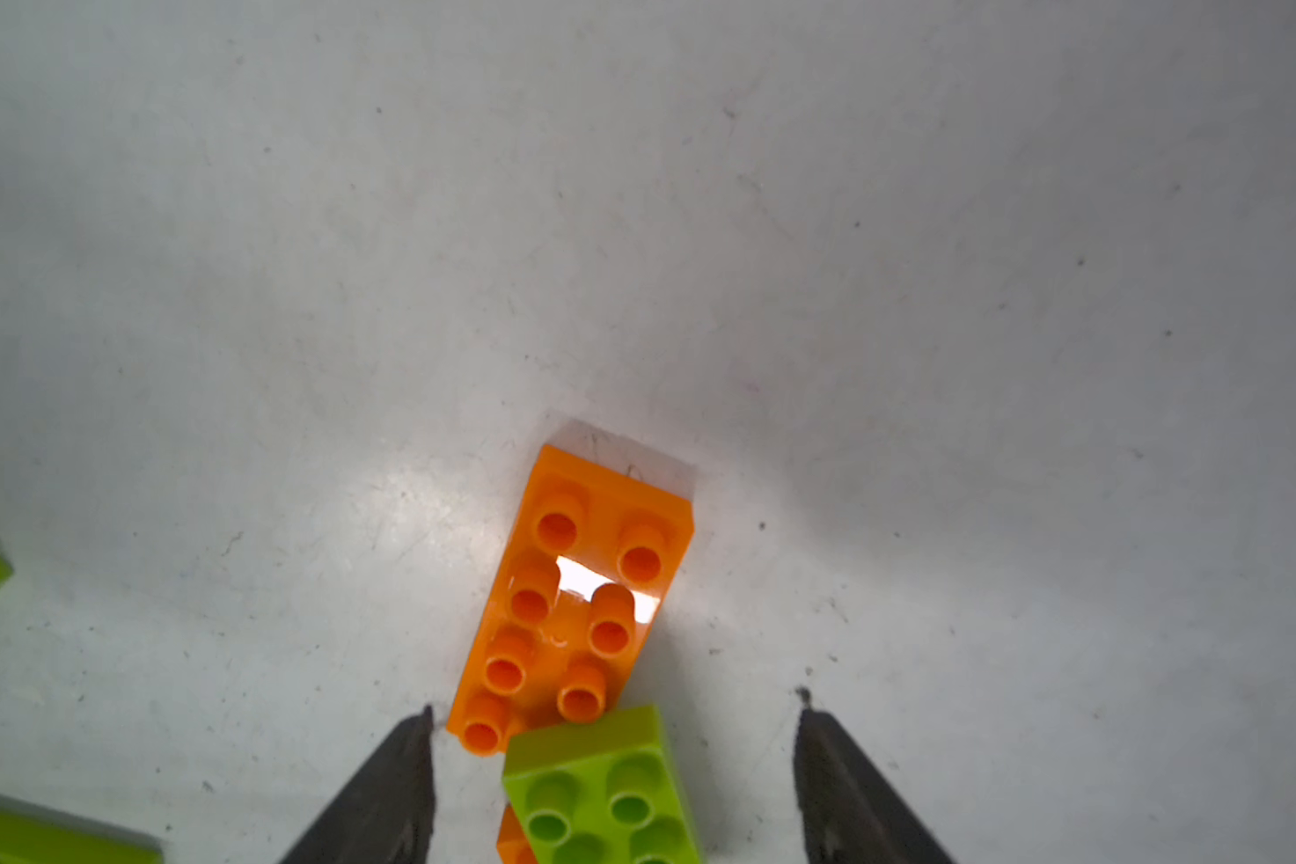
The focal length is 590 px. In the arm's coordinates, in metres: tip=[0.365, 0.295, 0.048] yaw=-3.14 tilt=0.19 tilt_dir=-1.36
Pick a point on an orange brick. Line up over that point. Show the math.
Orange brick: at (599, 538)
Spot straight below the gripper: (630, 662)
Offset right in the image ≈ -0.006 m
Offset up in the image ≈ 0.022 m
Image right, in the arm's axes = (cos(yaw), sin(yaw)) = (cos(-3.14), sin(-3.14)) = (-1.000, -0.002)
Image up, in the arm's axes = (-sin(yaw), cos(yaw)) = (0.002, -1.000)
Move = offset right · image right + offset up · image up = -0.006 · (-1.000, -0.002) + 0.022 · (0.002, -1.000) = (0.006, -0.022) m
New position = tip + move = (0.365, 0.295) + (0.006, -0.022) = (0.371, 0.273) m
Distance to move = √(0.006² + (-0.022)²) = 0.023 m
Lined up to begin with (within 0.02 m)? 0.023 ≥ 0.02, so no
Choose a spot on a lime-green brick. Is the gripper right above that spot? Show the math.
Lime-green brick: at (594, 787)
Spot straight below the gripper: (630, 662)
Offset right in the image ≈ -0.006 m
Offset up in the image ≈ -0.022 m
Image right, in the arm's axes = (cos(yaw), sin(yaw)) = (cos(-3.14), sin(-3.14)) = (-1.000, -0.002)
Image up, in the arm's axes = (-sin(yaw), cos(yaw)) = (0.002, -1.000)
Move = offset right · image right + offset up · image up = -0.006 · (-1.000, -0.002) + (-0.022) · (0.002, -1.000) = (0.006, 0.022) m
New position = tip + move = (0.365, 0.295) + (0.006, 0.022) = (0.371, 0.317) m
Distance to move = √(0.006² + 0.022²) = 0.023 m
Lined up (within 0.02 m)? 0.023 ≥ 0.02, so no
